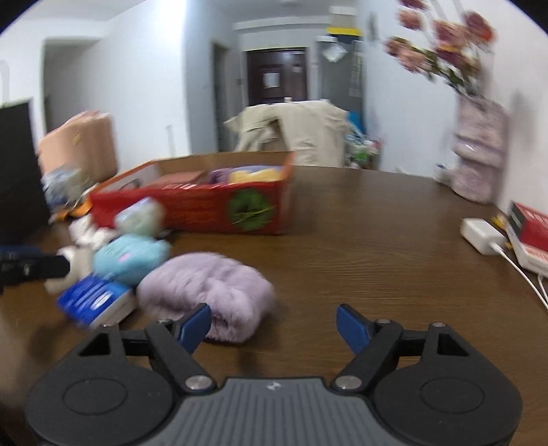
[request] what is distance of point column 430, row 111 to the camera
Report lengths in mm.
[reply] 786 millimeters
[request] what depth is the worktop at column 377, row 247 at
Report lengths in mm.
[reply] 287 millimeters
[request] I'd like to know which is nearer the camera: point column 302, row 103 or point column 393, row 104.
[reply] Point column 302, row 103
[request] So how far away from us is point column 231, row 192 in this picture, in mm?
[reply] 291 millimeters
